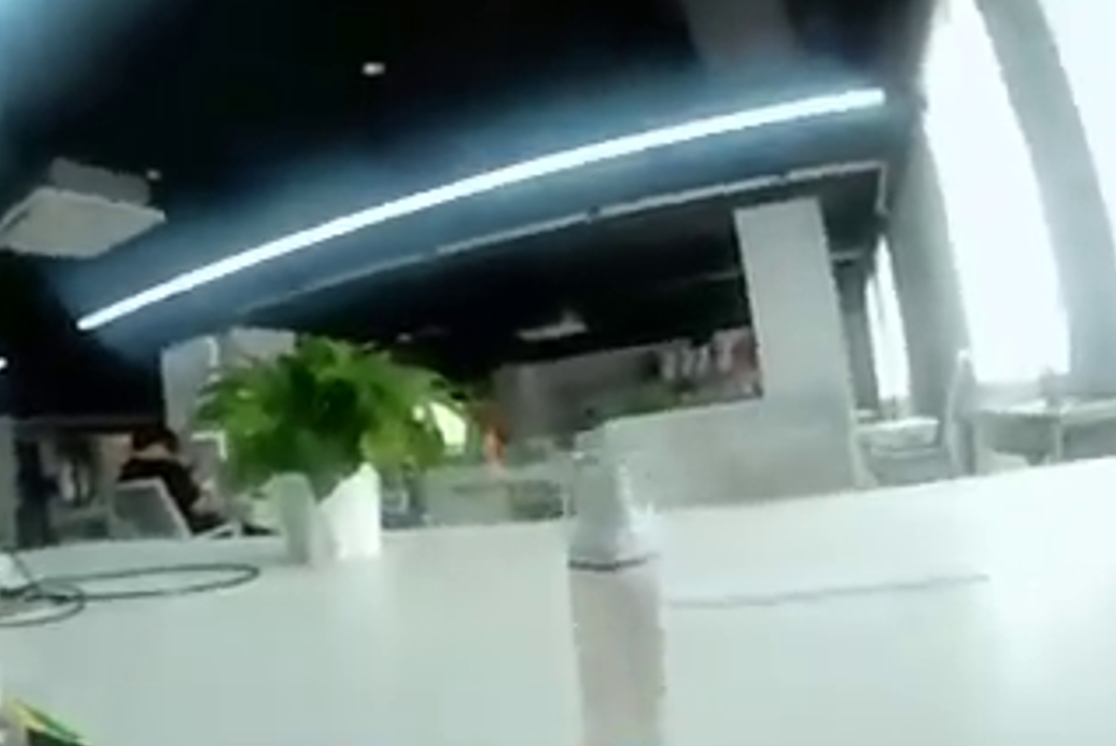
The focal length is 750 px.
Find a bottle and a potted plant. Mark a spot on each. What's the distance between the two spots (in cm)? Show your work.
Bottle: at (610, 527), depth ~ 26.7 cm
Potted plant: at (316, 418), depth ~ 93.5 cm
Gap across the image ~ 25.9 cm
Depth gap = 93.5 - 26.7 = 66.8 cm
Distance = sqrt(gap across the image**2 + depth gap**2) = sqrt(25.9**2 + 66.8**2) = 71.6 cm
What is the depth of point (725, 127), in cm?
357.1
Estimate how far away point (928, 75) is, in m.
2.848
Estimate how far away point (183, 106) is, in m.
2.979
